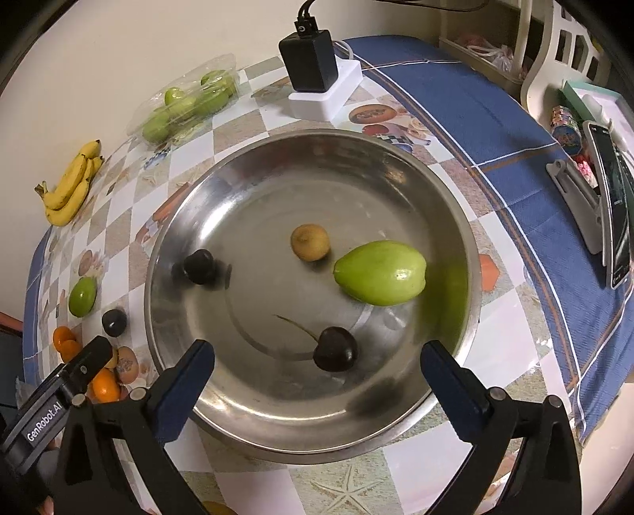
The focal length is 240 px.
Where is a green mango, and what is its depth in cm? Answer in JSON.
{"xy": [384, 272], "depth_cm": 12.4}
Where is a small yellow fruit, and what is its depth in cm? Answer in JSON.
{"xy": [309, 240], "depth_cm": 15.0}
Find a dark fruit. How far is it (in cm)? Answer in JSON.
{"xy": [335, 353], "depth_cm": 12.8}
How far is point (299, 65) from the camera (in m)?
0.165
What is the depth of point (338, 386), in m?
0.140
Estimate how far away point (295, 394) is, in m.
0.143
